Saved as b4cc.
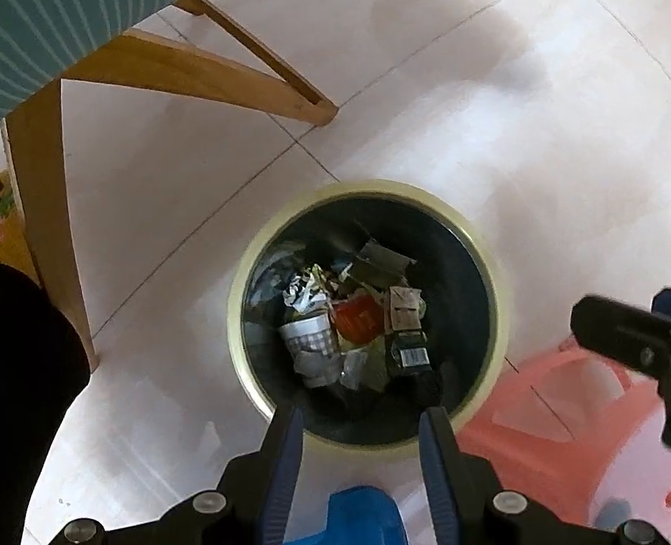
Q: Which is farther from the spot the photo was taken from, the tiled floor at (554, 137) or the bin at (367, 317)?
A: tiled floor
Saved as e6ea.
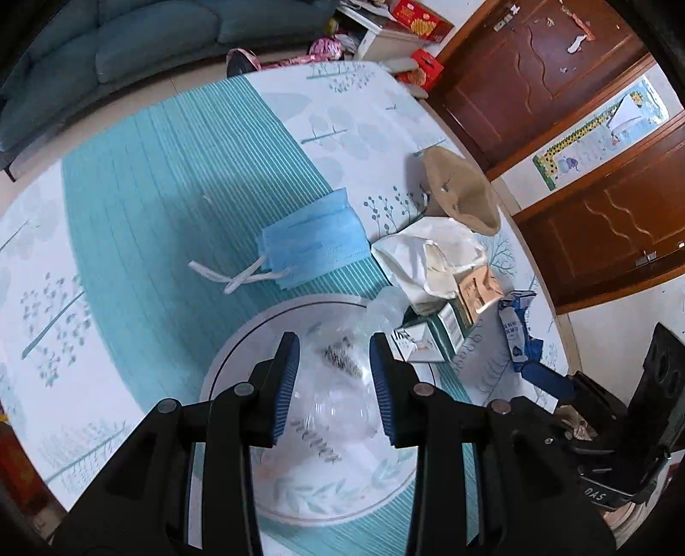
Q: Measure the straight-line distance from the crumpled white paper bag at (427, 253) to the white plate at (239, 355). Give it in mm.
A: 178
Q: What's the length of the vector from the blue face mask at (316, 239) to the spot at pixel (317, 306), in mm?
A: 55
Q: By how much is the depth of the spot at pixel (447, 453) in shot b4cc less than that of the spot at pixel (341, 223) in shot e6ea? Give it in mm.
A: 124
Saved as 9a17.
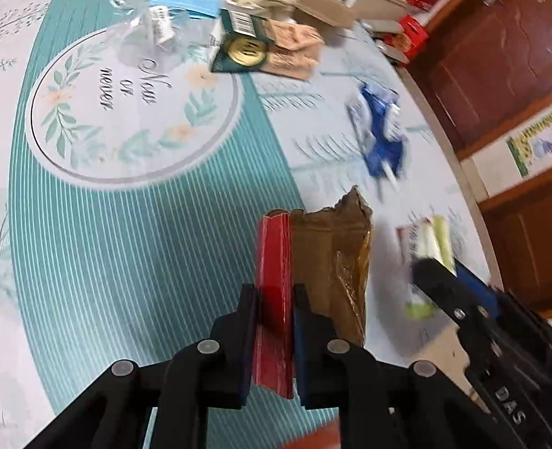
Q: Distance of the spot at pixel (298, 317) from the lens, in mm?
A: 93
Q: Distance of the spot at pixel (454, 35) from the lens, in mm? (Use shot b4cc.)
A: 757
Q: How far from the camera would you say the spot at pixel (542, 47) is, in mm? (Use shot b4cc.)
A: 773
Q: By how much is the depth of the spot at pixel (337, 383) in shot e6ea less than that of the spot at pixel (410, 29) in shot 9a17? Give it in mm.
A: 1382
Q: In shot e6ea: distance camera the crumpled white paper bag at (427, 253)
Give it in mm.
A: 226
